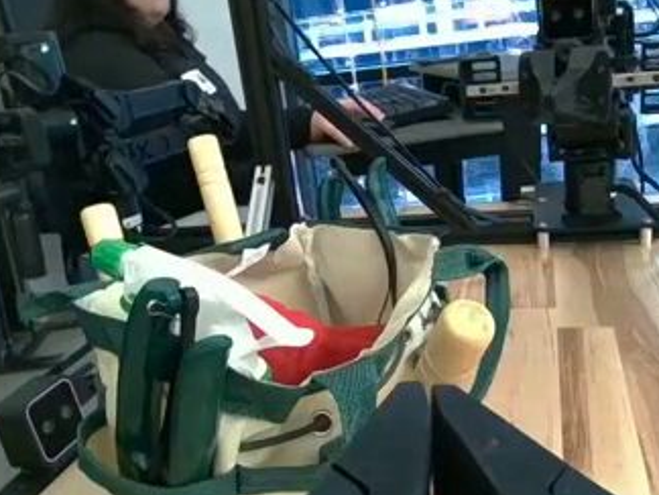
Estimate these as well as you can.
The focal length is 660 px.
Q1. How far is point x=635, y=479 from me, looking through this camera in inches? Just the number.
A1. 13.4

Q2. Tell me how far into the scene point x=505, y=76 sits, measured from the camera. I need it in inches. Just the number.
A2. 22.8

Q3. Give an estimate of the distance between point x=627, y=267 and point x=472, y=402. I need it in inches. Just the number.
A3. 23.1

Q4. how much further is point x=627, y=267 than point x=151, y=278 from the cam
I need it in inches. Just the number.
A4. 14.1

